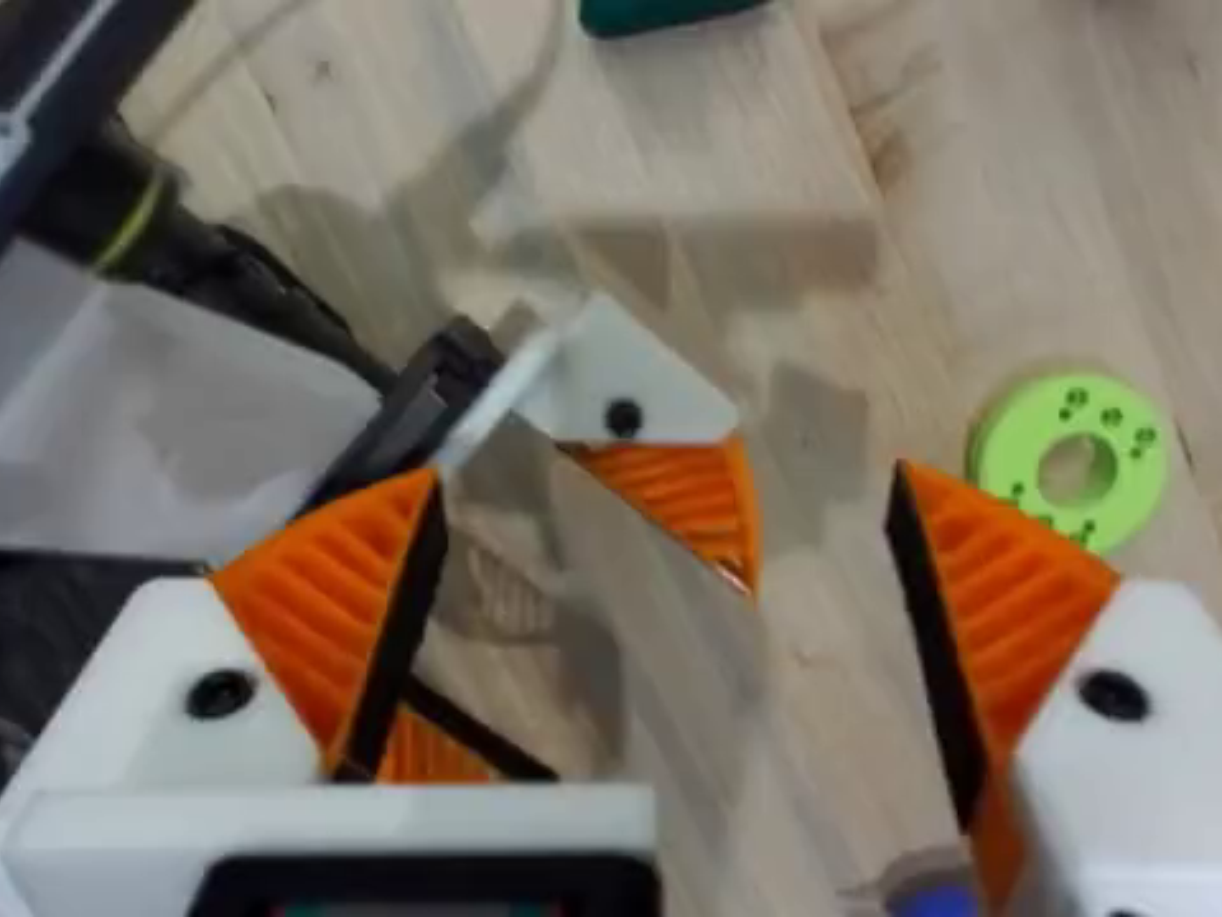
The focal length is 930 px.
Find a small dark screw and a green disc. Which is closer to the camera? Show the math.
Small dark screw: pixel (1116, 689), depth ≈ 11.6 cm
Green disc: pixel (1075, 411), depth ≈ 42.0 cm
Depths: 11.6 < 42.0
Closer: small dark screw
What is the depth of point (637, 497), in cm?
26.9
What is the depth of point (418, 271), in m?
0.42
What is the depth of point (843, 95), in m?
0.41
